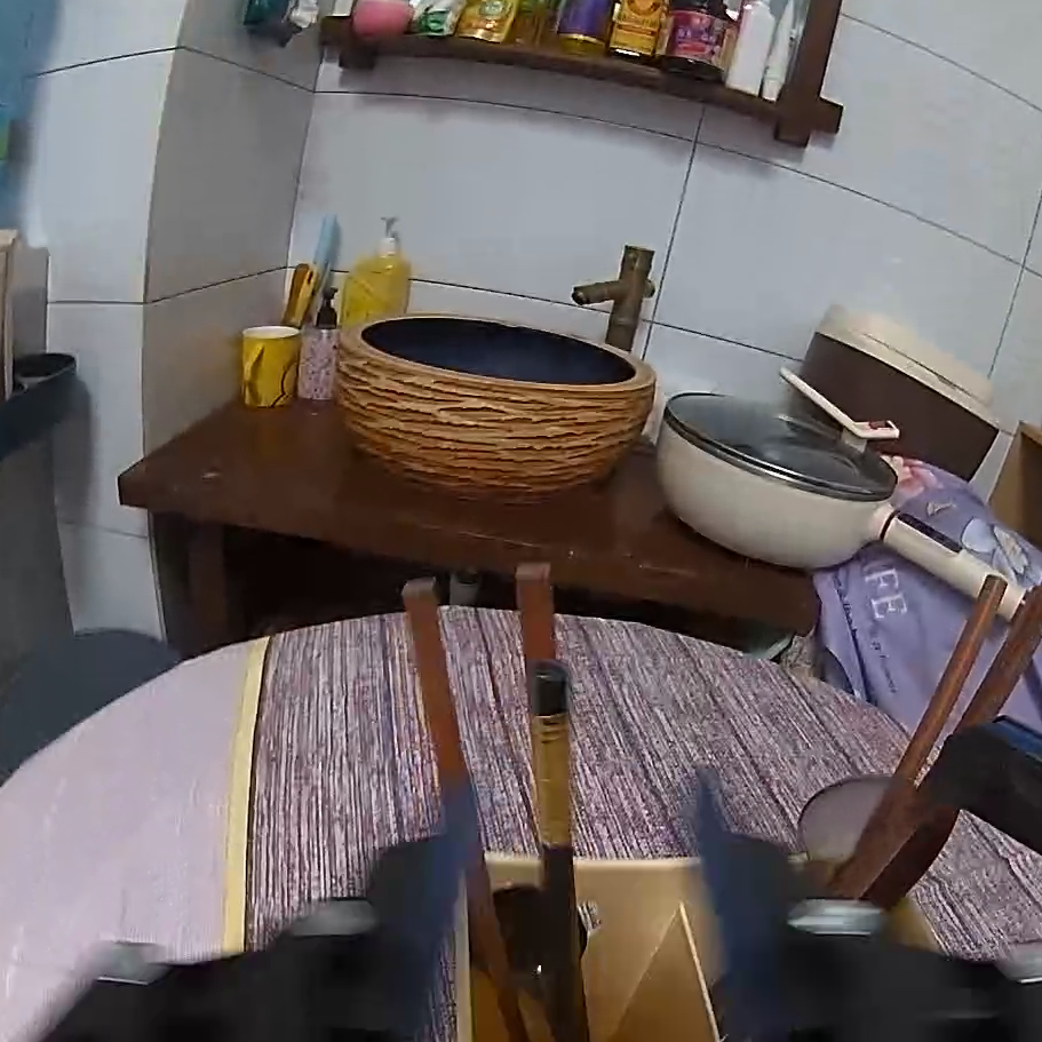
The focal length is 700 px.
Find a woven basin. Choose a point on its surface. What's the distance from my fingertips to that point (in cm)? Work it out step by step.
Where the fingertips would meet: at (584, 787), depth ≈ 13.1 cm
Woven basin: at (462, 405), depth ≈ 65.0 cm
Forward = object depth - fingertip depth = 65.0 - 13.1 = 51.9 cm
Right of the fingertips ≈ -11.9 cm
Down from the fingertips ≈ -22.6 cm
Total distance = sqrt(forward^2 + right^2 + down^2) = sqrt(51.9^2 + (-11.9)^2 + (-22.6)^2) = 57.8 cm
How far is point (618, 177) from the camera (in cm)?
89.8
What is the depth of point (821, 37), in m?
0.74
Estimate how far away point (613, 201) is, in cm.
91.8
